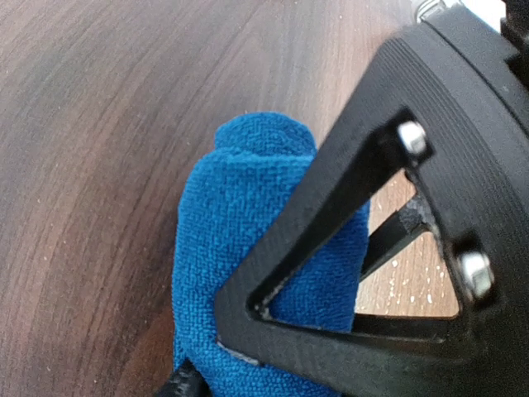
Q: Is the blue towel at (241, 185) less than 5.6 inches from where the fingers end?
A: Yes.
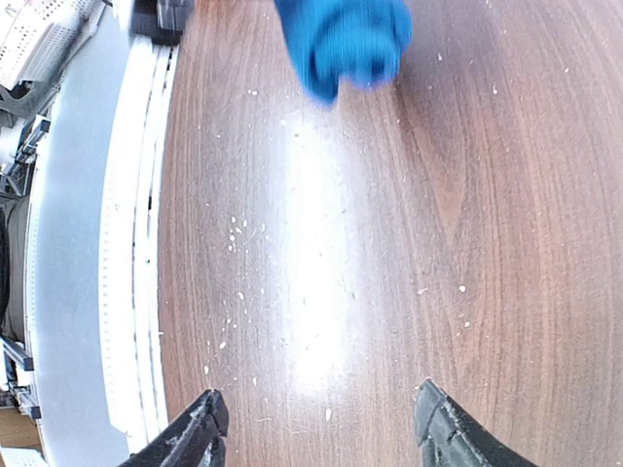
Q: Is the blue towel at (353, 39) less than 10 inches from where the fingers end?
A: Yes.
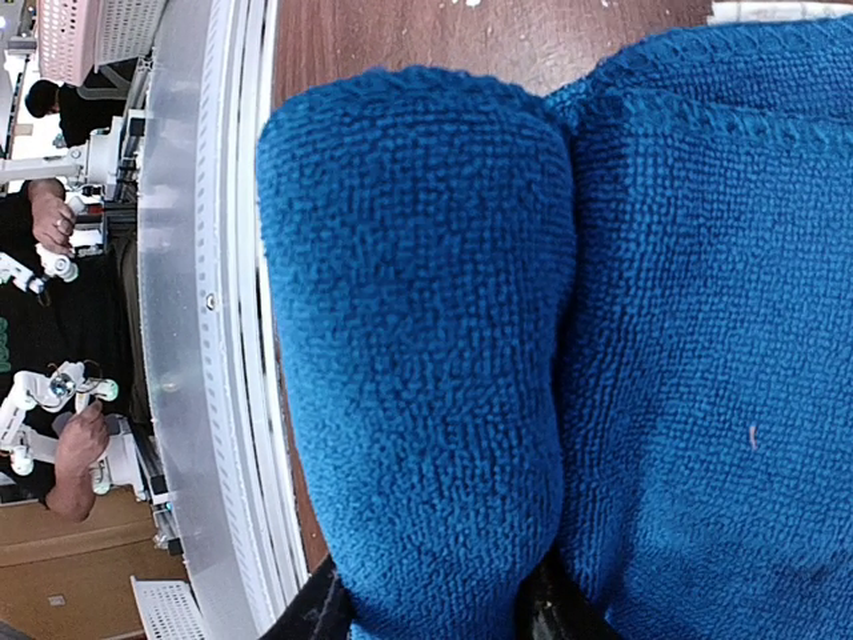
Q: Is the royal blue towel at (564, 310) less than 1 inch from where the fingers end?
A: No.
